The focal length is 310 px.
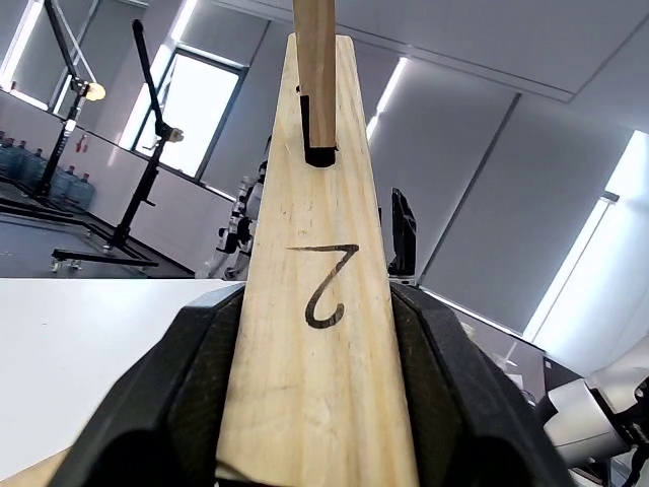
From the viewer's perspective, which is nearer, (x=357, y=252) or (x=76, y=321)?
(x=357, y=252)

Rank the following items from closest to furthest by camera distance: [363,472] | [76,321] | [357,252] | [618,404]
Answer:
[363,472]
[357,252]
[618,404]
[76,321]

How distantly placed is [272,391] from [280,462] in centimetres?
1.4

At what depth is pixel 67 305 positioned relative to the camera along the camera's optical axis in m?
0.457

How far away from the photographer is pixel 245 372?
73mm

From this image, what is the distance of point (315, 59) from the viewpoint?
0.322 feet

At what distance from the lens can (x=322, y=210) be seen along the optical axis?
102mm

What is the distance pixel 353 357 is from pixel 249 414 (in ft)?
0.087

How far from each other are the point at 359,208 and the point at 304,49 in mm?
53

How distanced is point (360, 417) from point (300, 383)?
0.015 metres

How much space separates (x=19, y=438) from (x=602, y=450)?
0.501m

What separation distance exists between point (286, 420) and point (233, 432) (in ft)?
0.038

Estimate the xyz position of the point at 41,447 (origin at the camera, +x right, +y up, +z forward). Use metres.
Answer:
(-0.236, -0.152, 0.251)

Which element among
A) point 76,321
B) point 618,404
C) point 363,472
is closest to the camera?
point 363,472

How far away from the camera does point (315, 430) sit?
0.222 ft

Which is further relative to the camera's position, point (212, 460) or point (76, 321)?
point (76, 321)

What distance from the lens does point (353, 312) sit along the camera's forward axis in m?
0.080

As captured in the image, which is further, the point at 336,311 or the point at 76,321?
the point at 76,321

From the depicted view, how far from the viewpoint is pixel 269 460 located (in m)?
0.064

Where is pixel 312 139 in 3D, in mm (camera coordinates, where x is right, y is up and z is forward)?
(-4, 45, 110)

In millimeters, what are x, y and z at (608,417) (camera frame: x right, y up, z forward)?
(255, -135, 272)

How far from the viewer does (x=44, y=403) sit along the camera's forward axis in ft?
0.961

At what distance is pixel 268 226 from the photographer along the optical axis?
0.102 meters
